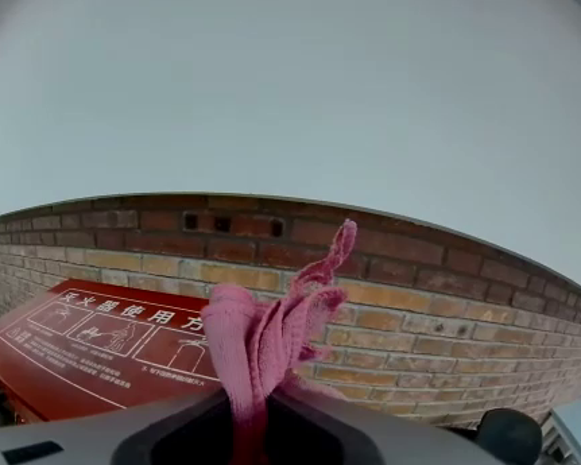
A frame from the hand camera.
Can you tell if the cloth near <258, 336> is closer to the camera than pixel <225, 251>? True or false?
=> True
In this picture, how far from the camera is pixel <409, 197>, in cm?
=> About 30.4 centimetres
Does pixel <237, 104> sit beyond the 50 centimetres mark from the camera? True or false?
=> False
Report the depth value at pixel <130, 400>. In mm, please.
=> About 79 millimetres
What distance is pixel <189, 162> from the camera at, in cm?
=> About 29.9 centimetres
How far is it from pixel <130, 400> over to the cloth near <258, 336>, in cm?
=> About 11.1 centimetres
